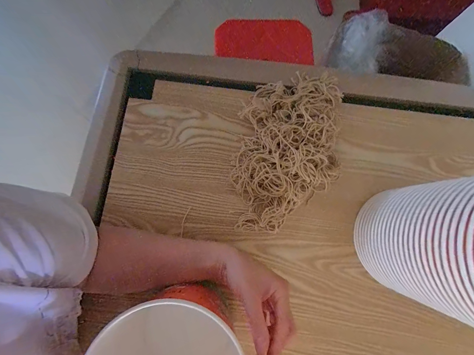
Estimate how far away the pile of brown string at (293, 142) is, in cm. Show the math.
Edges: (276, 82), (276, 231)
Actual size ≈ 24.3 cm
Size in the image = 231 − 82 = 149 px
Focal length ≈ 220 px
Depth = focal length × actual size / size in the image = 220 × 24.3 / 149 = 35.9 cm
